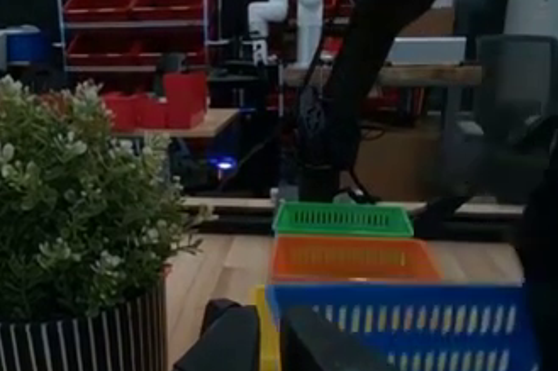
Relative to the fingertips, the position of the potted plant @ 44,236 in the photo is higher.
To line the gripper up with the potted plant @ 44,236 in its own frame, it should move 10.2 cm left and 3.8 cm down.
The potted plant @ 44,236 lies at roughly 27.4 cm from the camera.
